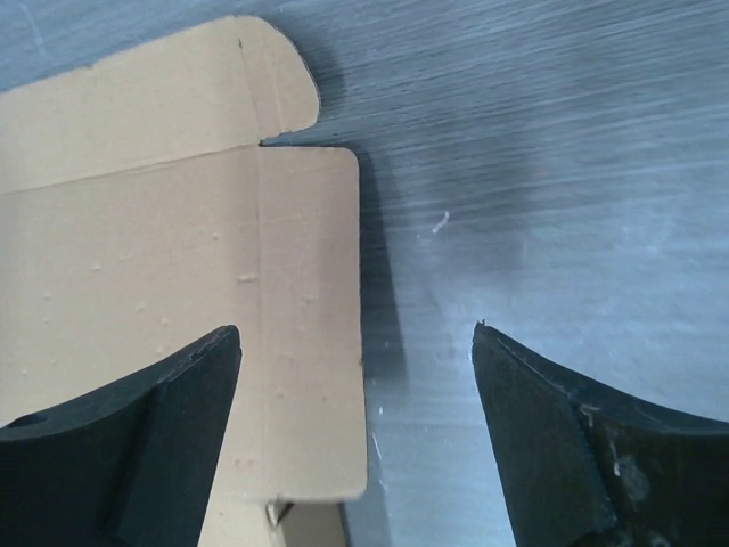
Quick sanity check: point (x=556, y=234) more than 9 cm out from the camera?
Yep
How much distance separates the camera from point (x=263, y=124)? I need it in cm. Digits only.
22.7
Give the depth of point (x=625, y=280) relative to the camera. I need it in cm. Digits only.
19.0
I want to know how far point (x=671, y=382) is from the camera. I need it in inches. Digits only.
7.7
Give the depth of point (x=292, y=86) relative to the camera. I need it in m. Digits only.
0.215
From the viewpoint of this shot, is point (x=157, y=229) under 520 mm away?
Yep
